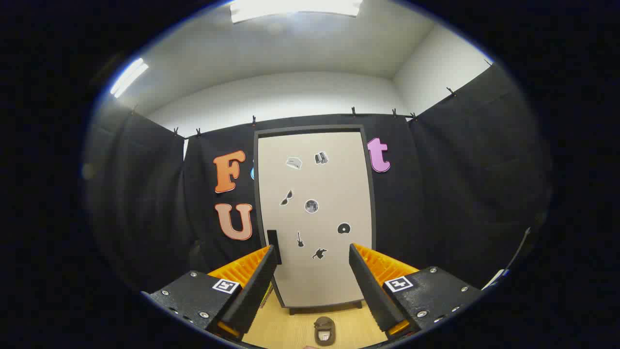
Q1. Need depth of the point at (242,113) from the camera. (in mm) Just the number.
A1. 1456

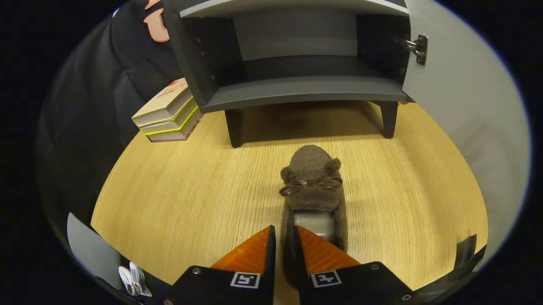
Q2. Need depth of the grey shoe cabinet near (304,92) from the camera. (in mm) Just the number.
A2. 213

